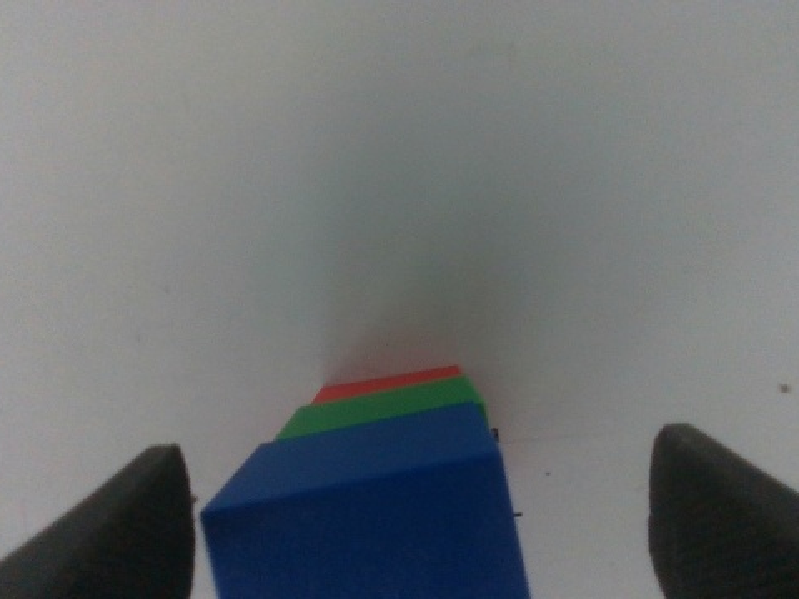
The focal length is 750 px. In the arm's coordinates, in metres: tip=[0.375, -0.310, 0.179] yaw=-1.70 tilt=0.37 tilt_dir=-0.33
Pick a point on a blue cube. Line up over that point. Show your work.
Blue cube: at (363, 516)
Spot straight below the gripper: (390, 392)
Offset right in the image ≈ -0.010 m
Offset up in the image ≈ -0.015 m
Image right, in the arm's axes = (cos(yaw), sin(yaw)) = (cos(-1.70), sin(-1.70)) = (-0.129, -0.992)
Image up, in the arm's axes = (-sin(yaw), cos(yaw)) = (0.992, -0.129)
Move = offset right · image right + offset up · image up = -0.010 · (-0.129, -0.992) + (-0.015) · (0.992, -0.129) = (-0.014, 0.012) m
Target = tip + move = (0.375, -0.310) + (-0.014, 0.012) = (0.361, -0.298) m
Distance to move = √((-0.014)² + 0.012²) = 0.018 m
Already lined up (within 0.02 m)? 0.018 < 0.02, so yes
